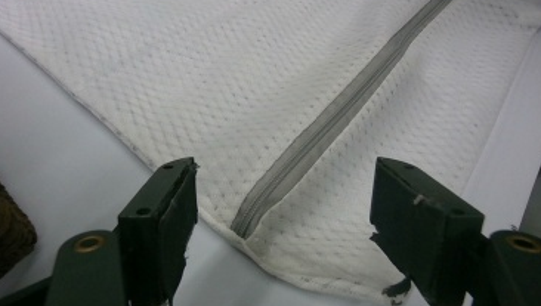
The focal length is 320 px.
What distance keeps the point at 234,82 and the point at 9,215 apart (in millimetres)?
128

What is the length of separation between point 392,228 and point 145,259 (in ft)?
0.211

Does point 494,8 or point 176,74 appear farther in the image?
point 494,8

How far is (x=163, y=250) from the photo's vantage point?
0.068 metres

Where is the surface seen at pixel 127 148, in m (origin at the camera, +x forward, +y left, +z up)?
(0.159, 0.072, 0.002)

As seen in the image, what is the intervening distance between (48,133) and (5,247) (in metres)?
0.067

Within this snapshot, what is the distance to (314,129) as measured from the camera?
0.176 meters

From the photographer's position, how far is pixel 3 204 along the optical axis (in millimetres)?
113

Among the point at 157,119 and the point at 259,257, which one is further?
the point at 157,119

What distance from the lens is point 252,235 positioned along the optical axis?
0.461 feet

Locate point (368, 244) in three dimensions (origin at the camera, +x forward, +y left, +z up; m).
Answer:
(0.146, -0.045, -0.042)

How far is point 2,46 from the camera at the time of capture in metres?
0.187

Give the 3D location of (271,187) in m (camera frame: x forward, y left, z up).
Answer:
(0.154, 0.000, -0.016)

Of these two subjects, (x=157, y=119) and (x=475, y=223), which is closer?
(x=475, y=223)

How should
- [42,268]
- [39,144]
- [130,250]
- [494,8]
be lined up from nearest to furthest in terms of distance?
1. [130,250]
2. [42,268]
3. [39,144]
4. [494,8]

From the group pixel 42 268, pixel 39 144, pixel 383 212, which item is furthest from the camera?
pixel 39 144

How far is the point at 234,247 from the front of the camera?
0.454 ft

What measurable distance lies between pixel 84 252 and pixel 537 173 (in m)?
0.225

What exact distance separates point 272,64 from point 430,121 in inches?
4.09

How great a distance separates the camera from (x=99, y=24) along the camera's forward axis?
20.8cm

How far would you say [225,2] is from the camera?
24.0 cm

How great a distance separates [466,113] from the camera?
8.08 inches

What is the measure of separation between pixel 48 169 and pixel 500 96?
0.889ft
